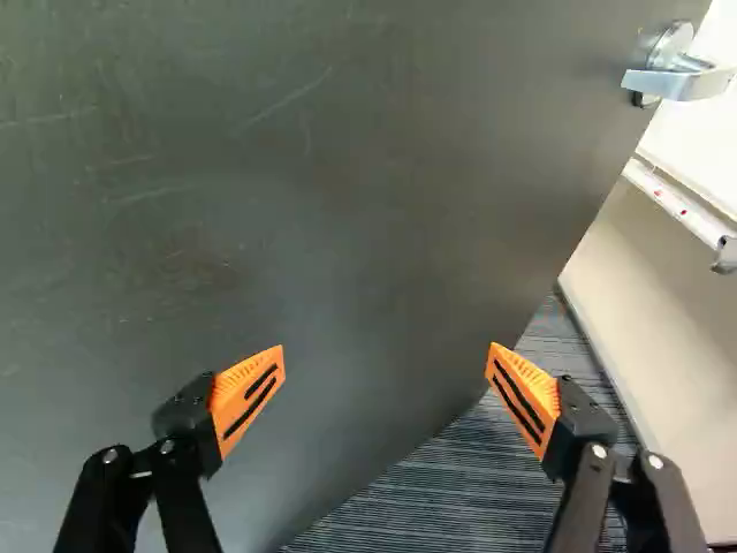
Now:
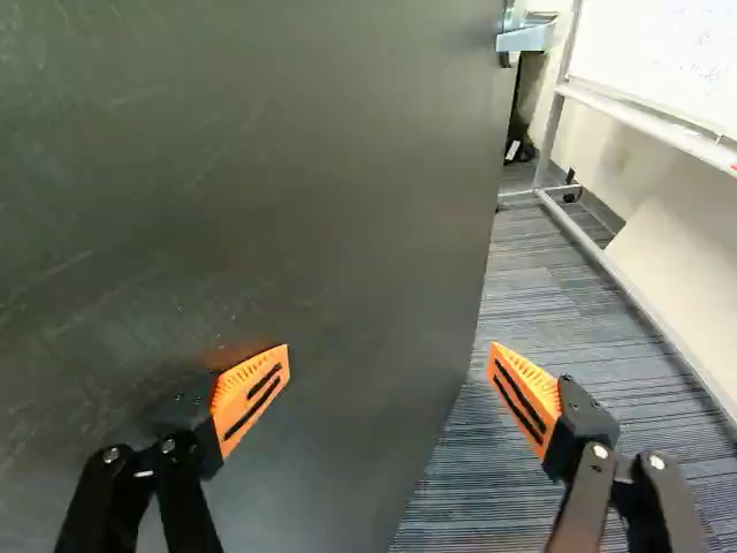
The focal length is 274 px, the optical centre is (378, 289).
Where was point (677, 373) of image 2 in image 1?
[594, 370]
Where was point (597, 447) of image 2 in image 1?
on the gripper
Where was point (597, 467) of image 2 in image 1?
on the gripper
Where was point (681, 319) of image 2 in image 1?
[605, 324]
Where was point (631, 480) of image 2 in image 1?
on the gripper
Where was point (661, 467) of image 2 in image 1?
on the gripper
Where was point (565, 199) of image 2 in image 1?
hidden
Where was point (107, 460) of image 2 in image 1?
on the gripper
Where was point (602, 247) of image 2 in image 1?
hidden
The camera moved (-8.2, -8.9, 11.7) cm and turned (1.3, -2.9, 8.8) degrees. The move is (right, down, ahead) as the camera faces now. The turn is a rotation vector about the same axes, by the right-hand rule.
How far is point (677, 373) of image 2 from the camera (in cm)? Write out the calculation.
Same point in image 1: (594, 370)
Lens distortion: too large to triangulate
Depth ≈ 96.6 cm
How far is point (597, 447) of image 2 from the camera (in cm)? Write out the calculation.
Same point in image 1: it moves with the camera, so can't triangulate
Depth ≈ 10.3 cm
